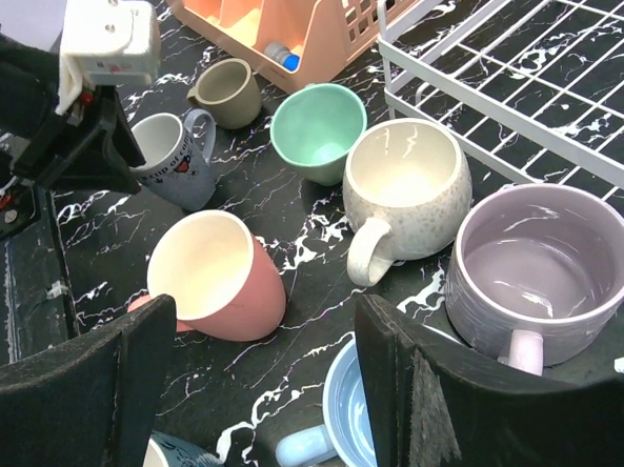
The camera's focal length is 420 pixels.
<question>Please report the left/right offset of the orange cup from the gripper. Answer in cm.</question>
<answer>About 4 cm left, I think.</answer>
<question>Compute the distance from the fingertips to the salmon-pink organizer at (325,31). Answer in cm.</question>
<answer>37 cm from the fingertips.</answer>
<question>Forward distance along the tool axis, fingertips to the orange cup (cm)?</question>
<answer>About 11 cm along the axis.</answer>
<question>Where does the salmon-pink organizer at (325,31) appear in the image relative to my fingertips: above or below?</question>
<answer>The salmon-pink organizer at (325,31) appears above the fingertips in the image.</answer>
